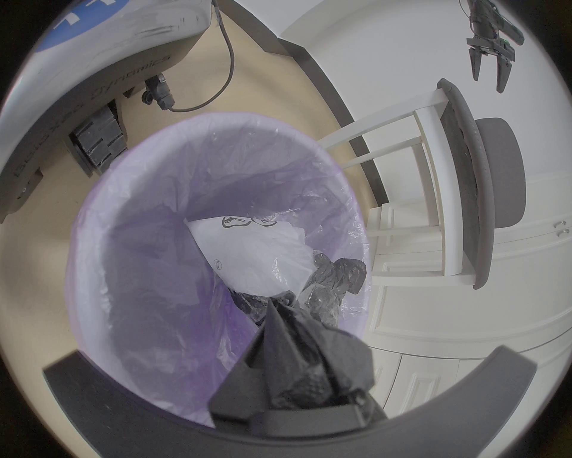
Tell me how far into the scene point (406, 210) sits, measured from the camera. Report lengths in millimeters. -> 704 millimetres
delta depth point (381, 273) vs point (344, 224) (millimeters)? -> 151 millimetres
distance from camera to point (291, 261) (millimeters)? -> 99 millimetres
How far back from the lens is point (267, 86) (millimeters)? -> 446 millimetres
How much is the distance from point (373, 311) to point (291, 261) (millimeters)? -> 579 millimetres
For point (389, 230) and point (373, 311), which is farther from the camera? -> point (389, 230)
